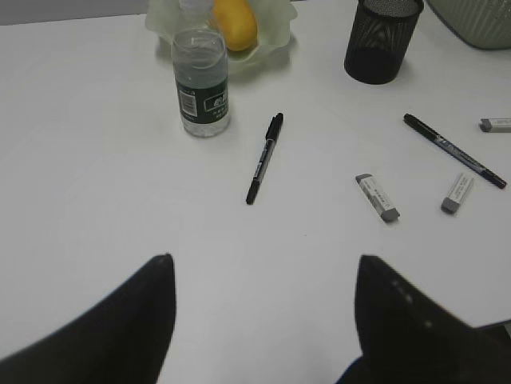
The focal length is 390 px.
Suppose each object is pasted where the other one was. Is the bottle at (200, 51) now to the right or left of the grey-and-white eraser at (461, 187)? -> Right
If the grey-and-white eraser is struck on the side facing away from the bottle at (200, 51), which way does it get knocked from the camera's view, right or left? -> Left
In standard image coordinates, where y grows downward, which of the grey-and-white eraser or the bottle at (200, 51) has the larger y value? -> The grey-and-white eraser
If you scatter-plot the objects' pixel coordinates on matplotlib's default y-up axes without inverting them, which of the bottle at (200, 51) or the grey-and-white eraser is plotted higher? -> The grey-and-white eraser
